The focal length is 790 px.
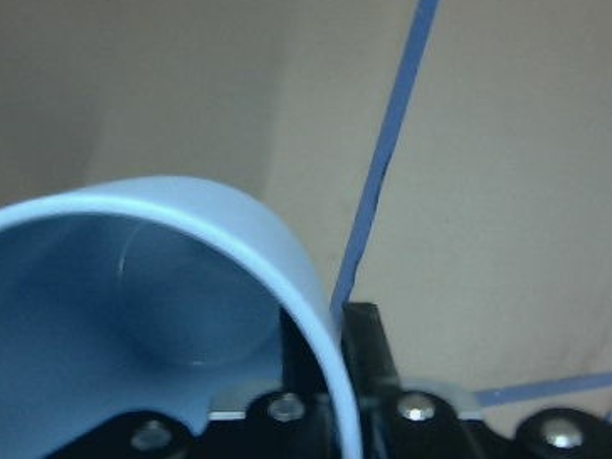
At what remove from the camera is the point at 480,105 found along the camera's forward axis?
0.308 metres

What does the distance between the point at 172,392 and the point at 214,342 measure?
23mm

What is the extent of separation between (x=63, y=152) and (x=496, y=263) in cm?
21.0

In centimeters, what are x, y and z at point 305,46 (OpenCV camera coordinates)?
(0.0, -5.8, 24.6)

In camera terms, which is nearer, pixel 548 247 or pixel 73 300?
pixel 73 300

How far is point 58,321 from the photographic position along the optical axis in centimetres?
19.0

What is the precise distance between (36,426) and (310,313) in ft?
0.267

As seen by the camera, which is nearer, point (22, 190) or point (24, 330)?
point (24, 330)

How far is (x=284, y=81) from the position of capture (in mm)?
247

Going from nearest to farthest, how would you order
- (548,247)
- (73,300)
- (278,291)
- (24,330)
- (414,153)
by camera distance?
(278,291) < (24,330) < (73,300) < (414,153) < (548,247)

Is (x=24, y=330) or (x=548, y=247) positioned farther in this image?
(x=548, y=247)

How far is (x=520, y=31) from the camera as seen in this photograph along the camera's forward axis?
1.002 ft

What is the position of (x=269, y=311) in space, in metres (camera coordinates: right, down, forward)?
(-0.011, 0.024, 0.235)

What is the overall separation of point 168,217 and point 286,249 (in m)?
0.064

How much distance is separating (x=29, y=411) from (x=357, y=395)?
8.1cm

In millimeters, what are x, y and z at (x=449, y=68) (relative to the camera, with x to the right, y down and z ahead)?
(53, -60, 289)

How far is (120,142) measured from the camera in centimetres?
22.1

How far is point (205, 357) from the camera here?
23.2 centimetres

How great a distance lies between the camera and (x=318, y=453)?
0.109 meters

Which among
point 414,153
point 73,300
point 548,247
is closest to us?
point 73,300

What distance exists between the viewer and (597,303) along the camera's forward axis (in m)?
0.423

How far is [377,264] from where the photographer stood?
307mm

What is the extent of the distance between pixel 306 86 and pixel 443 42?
0.061 m
